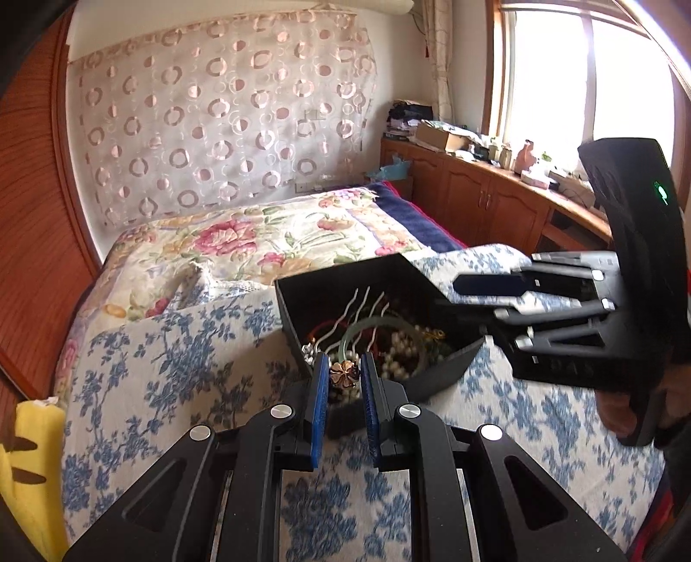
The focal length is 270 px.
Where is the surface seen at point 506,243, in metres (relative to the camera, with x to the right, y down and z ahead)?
(0.884, -0.277, 1.248)

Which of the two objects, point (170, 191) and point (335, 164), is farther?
point (335, 164)

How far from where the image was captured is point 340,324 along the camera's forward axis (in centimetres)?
24.1

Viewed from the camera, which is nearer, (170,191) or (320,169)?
(170,191)

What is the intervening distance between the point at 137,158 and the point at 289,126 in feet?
3.759

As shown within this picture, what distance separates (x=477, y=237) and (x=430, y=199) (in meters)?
0.469

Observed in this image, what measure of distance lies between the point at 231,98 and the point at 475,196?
1.715 m

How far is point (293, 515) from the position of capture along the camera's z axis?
4.95 inches

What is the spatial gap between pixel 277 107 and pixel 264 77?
0.265 m

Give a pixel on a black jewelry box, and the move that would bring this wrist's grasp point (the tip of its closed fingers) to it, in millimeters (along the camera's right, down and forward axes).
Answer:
(436, 372), offset (62, 17, 35)

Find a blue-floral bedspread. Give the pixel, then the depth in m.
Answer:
(172,388), 0.191 m

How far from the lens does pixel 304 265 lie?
82.2 cm

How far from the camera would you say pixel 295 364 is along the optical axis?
22.3cm

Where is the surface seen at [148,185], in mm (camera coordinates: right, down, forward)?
(-1413, -778, 1401)

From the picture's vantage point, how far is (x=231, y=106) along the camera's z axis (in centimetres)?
136.3

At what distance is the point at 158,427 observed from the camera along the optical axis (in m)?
0.160

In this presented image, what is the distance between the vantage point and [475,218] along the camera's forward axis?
1.398 m

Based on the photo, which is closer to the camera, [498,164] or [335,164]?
[498,164]

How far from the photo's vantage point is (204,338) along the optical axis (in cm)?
24.0

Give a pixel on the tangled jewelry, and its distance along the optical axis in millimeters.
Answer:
(402, 346), 211 millimeters
